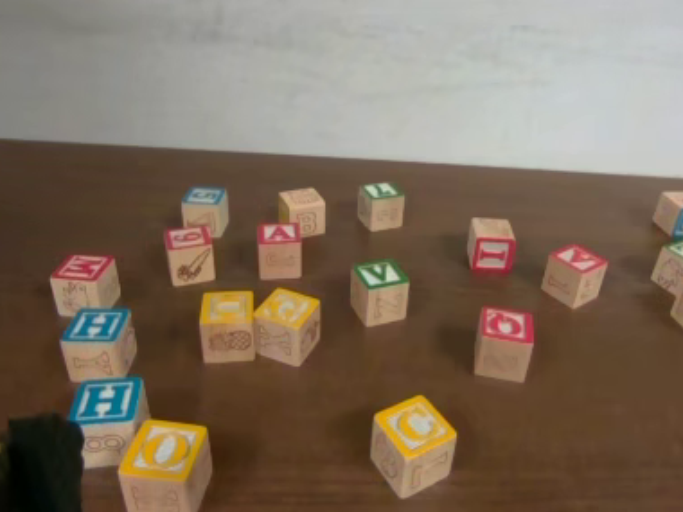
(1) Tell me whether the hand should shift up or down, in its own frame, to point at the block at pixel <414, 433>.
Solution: down
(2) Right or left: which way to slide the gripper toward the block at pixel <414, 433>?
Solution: right
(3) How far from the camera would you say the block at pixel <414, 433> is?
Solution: 0.277 m
